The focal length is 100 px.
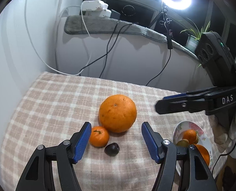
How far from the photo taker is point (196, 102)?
7.5 cm

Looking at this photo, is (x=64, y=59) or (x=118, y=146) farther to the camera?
(x=64, y=59)

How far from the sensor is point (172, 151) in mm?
60

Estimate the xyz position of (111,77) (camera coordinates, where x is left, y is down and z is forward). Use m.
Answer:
(0.032, -0.089, 0.477)

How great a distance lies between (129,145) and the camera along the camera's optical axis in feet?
0.55

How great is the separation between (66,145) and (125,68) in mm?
423

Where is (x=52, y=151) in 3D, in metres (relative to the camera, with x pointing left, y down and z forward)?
(0.058, 0.049, 0.059)

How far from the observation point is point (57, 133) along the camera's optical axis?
0.478 ft

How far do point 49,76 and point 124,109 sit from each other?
265 millimetres

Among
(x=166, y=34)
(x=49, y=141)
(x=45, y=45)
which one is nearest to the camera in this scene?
(x=49, y=141)

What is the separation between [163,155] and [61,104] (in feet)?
0.71

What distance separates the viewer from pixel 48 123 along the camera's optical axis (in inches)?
5.99

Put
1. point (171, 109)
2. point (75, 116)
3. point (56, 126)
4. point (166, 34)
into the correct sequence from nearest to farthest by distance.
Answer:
1. point (171, 109)
2. point (56, 126)
3. point (75, 116)
4. point (166, 34)

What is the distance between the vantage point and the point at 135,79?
49.1 cm

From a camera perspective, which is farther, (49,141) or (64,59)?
(64,59)

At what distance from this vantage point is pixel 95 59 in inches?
15.81

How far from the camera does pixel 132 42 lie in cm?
35.8

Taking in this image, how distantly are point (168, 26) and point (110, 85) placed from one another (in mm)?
422

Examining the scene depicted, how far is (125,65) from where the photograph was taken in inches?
17.17

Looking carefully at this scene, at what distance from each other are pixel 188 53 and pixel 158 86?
0.28 m

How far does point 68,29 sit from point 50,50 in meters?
0.11

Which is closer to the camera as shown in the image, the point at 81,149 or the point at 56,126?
the point at 81,149

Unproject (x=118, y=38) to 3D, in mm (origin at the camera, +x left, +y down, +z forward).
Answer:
(0, -233, 344)
